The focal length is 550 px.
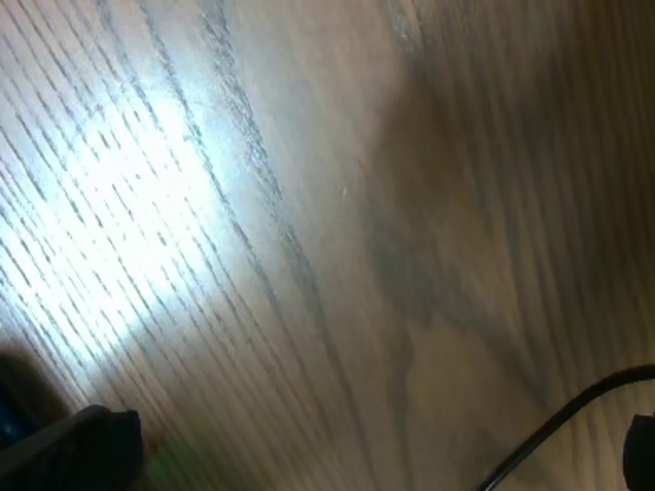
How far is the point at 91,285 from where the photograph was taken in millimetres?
221

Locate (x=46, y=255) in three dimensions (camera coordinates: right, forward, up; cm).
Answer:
(-10.6, 21.8, -0.4)

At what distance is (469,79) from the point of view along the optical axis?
0.19m

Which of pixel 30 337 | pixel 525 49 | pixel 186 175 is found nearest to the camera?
pixel 525 49

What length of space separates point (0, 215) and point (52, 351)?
58 mm

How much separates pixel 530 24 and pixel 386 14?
0.05 metres

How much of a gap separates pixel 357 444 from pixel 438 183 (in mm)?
123

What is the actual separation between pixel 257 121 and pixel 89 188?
67 mm

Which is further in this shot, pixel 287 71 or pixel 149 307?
pixel 149 307

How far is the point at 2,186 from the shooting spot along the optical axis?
8.25 inches

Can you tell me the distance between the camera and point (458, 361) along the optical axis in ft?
0.74

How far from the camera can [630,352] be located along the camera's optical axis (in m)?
0.22

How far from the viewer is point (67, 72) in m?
0.20

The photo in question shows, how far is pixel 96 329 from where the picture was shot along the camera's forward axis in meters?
0.23

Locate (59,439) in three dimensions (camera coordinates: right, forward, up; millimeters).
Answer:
(-37, 80, -27)

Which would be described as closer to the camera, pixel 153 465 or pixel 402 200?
pixel 402 200

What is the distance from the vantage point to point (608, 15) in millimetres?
179

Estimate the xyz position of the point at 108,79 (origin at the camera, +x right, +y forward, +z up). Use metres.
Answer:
(-0.074, 0.195, 0.057)

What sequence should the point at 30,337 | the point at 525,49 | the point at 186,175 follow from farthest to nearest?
the point at 30,337, the point at 186,175, the point at 525,49

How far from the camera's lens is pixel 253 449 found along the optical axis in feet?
0.81

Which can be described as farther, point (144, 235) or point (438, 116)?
point (144, 235)

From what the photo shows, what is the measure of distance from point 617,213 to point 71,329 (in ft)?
0.73

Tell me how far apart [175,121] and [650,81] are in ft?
0.56
